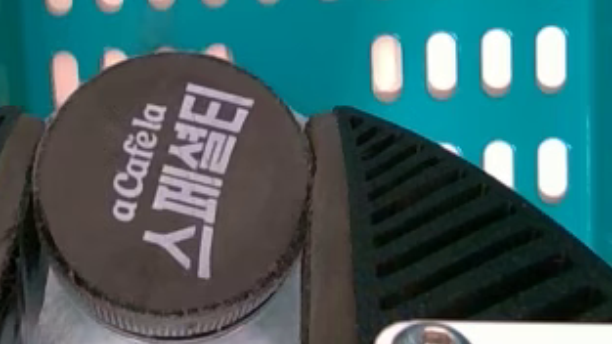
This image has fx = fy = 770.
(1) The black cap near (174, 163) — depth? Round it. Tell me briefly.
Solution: The depth is 0.11 meters.
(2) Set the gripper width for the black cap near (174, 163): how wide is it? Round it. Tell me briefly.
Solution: roughly 0.04 meters
